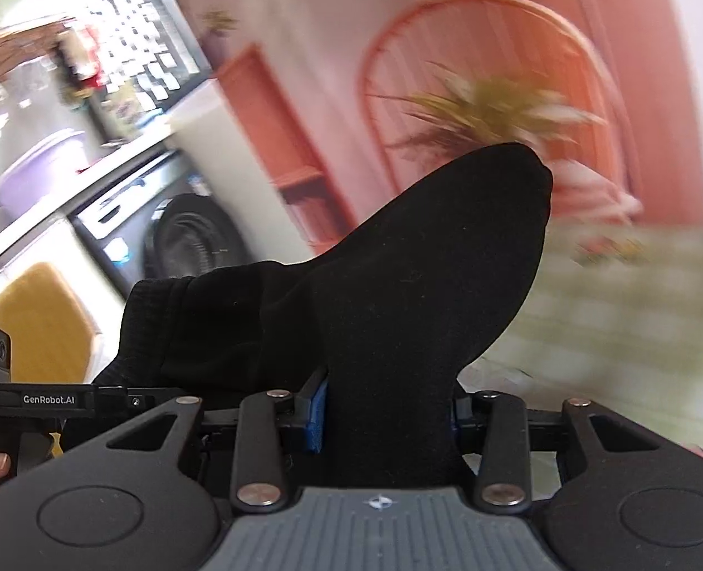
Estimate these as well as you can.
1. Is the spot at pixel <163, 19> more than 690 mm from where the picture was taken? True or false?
true
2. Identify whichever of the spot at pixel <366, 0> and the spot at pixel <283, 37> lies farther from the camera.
the spot at pixel <283, 37>
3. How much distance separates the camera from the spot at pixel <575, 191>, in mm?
533 mm
